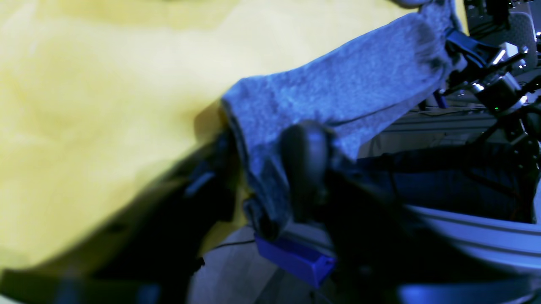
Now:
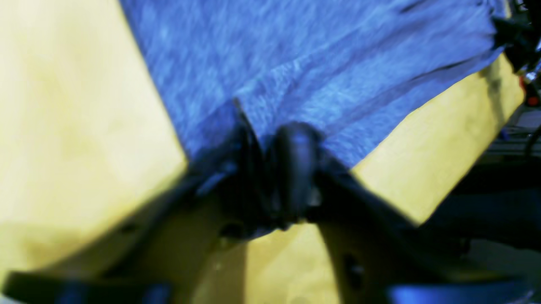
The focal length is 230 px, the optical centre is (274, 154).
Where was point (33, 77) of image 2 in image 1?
out of view
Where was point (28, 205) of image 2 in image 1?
out of view
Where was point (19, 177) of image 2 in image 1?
out of view
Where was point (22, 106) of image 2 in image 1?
out of view
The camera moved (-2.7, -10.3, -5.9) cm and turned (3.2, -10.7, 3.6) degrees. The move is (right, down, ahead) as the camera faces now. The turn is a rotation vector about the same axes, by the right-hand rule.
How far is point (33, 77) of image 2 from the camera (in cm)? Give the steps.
Match in image 1: out of view, so can't triangulate
Depth: about 8.9 cm
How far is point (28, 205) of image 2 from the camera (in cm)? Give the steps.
Match in image 1: out of view, so can't triangulate
Depth: about 9.1 cm
